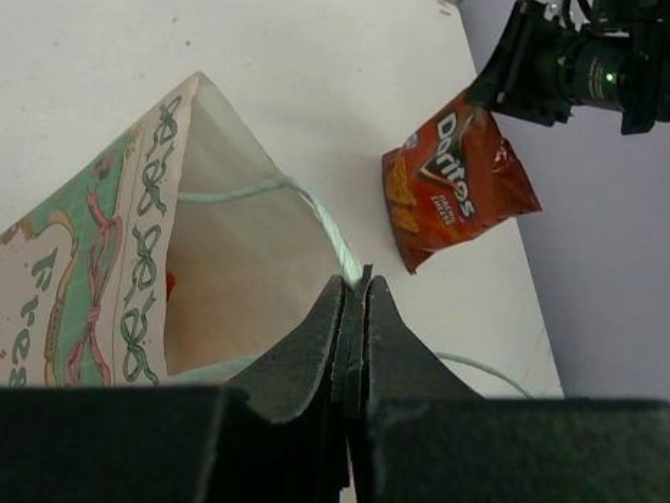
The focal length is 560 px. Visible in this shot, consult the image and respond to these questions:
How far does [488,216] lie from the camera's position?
22.99 inches

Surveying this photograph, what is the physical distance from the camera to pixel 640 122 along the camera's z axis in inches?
15.28

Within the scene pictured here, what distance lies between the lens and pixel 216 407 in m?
0.037

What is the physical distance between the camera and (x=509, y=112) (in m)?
0.496

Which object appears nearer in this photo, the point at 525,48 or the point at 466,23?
the point at 525,48

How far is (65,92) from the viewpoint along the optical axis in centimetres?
49.6

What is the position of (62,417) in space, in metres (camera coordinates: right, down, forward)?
(-0.018, 0.011, 0.039)

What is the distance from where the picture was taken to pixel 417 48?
852mm

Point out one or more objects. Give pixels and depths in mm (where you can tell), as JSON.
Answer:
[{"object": "paper bag", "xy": [75, 263]}, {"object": "red packet", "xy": [456, 184], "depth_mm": 600}]

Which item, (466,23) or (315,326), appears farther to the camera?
(466,23)

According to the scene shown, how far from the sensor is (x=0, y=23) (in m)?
0.477

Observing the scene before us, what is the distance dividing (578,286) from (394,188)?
0.390 metres

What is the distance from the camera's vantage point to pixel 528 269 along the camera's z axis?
2.867ft

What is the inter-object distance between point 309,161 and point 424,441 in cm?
62.4

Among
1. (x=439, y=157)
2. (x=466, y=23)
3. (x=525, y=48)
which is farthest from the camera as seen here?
(x=466, y=23)

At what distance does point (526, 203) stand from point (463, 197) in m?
0.072

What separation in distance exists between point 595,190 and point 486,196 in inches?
14.29

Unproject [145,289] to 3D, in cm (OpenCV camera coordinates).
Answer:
(-6.6, 1.3, 20.4)
